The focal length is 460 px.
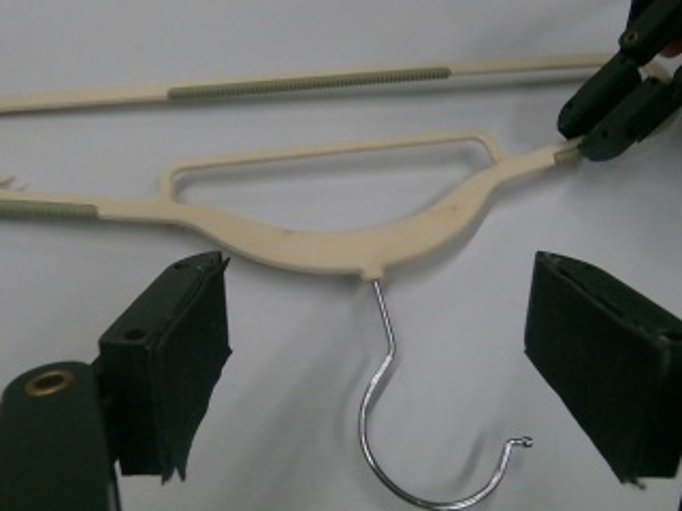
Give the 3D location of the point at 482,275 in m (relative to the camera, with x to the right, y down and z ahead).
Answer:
(0.059, 0.008, 0.193)

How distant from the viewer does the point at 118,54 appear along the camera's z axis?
25.6 centimetres

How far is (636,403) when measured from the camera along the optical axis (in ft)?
0.236

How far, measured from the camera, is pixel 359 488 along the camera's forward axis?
142 millimetres

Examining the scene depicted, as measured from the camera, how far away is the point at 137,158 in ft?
0.694

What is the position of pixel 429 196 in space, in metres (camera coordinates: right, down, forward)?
(0.041, -0.027, 0.216)

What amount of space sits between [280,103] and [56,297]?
14.3 cm

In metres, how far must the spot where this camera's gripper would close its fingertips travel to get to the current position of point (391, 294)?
0.071

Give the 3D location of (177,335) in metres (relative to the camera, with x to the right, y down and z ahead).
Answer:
(-0.027, 0.013, 0.074)

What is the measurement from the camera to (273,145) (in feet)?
0.739

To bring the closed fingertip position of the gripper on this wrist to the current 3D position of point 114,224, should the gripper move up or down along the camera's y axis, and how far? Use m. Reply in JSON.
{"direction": "up", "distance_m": 0.020}

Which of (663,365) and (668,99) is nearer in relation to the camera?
(663,365)

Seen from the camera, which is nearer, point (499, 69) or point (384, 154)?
point (384, 154)

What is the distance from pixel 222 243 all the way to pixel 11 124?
0.423ft

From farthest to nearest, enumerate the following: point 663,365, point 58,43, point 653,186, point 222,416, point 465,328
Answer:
point 58,43 → point 653,186 → point 465,328 → point 222,416 → point 663,365

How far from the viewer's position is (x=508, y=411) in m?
0.161

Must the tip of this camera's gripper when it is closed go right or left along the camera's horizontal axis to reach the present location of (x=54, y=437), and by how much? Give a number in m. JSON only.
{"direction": "left", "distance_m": 0.042}

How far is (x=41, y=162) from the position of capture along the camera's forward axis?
20.4cm

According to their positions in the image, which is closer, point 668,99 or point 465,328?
point 465,328

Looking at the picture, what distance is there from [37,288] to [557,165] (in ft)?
0.771

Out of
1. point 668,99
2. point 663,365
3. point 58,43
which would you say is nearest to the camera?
point 663,365

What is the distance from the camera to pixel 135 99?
228 millimetres

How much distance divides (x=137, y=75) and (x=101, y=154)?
2.44 inches

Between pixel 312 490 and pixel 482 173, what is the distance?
0.506 feet

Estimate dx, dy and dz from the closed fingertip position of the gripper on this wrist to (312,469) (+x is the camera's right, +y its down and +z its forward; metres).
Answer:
(-0.016, 0.059, 0.030)

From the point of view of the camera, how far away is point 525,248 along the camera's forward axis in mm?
204

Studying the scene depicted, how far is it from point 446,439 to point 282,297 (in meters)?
0.077
